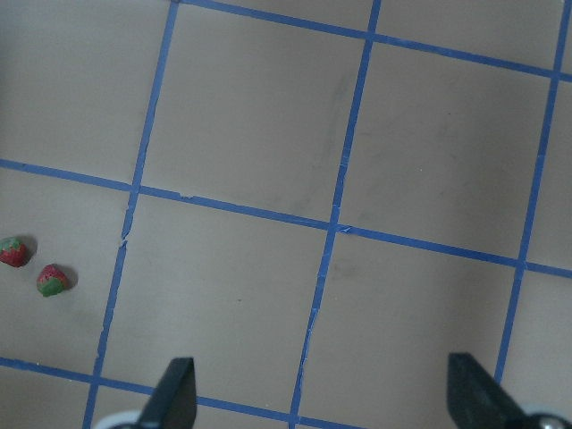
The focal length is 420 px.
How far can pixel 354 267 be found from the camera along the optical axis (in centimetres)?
50.6

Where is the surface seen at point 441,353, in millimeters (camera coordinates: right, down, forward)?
(188, 168, 507)

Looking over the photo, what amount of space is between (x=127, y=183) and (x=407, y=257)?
0.352 m

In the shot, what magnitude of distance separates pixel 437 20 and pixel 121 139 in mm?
412

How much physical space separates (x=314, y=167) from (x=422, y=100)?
0.156 metres

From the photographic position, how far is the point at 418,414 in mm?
507

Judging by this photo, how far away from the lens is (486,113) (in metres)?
0.508

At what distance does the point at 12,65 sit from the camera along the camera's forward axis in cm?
50.0

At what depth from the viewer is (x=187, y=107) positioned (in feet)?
1.652

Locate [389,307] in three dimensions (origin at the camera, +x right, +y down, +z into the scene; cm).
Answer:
(12.4, 11.2, 50.6)

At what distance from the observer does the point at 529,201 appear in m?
0.509

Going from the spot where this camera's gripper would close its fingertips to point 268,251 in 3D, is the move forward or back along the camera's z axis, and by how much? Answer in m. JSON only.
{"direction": "forward", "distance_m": 0.344}

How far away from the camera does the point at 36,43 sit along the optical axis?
1.643ft

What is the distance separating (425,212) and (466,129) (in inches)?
4.46

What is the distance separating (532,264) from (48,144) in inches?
23.90

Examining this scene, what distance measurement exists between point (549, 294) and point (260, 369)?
1.201 feet

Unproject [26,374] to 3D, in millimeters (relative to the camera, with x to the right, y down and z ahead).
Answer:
(-316, 193, 499)

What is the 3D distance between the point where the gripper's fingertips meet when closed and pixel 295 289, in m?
0.346

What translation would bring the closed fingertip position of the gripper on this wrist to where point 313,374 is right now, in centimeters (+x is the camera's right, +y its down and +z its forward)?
(1.9, 13.6, 34.4)

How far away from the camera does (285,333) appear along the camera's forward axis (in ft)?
1.655

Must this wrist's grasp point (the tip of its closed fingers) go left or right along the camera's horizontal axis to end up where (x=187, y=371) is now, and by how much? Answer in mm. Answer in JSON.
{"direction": "left", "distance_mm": 45}

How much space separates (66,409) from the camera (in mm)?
500
